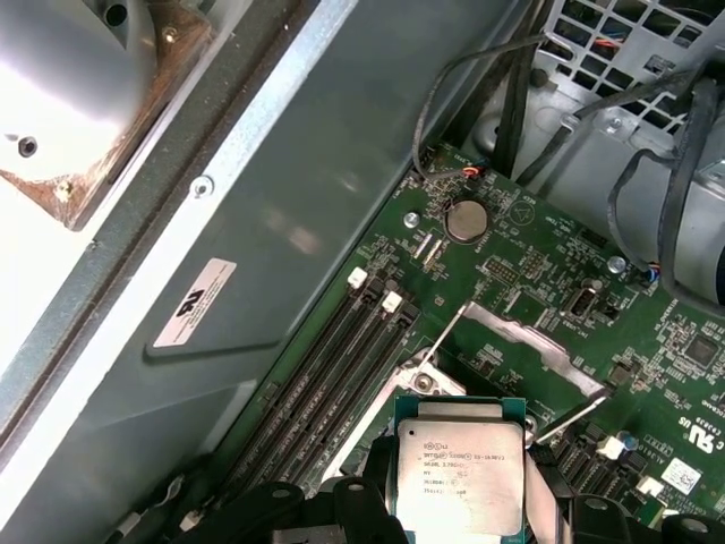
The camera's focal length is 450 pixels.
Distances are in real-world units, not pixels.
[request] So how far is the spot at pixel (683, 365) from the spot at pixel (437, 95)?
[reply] 16.8 cm
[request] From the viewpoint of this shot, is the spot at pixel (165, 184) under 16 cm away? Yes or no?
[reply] Yes
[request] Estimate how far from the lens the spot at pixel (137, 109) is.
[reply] 27.4 cm
